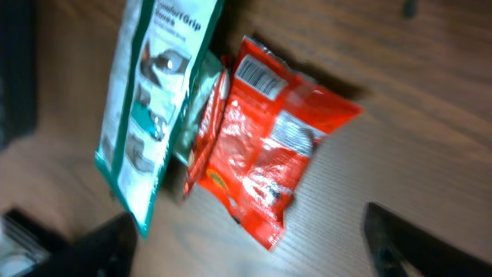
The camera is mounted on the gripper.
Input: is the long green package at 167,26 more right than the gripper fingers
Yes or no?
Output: No
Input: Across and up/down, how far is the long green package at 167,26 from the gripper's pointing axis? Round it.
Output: You'd move 6 centimetres left and 7 centimetres up.
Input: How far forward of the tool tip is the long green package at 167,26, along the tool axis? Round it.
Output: Roughly 14 centimetres ahead of the tips.
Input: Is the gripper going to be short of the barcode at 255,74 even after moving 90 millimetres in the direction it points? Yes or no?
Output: Yes
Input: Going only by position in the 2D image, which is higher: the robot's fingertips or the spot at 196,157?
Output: In the 2D image, the spot at 196,157 appears higher than the robot's fingertips.
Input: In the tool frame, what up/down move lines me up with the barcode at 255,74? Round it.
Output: The gripper should go 3 centimetres up.
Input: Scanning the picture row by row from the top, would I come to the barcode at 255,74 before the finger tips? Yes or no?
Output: Yes.
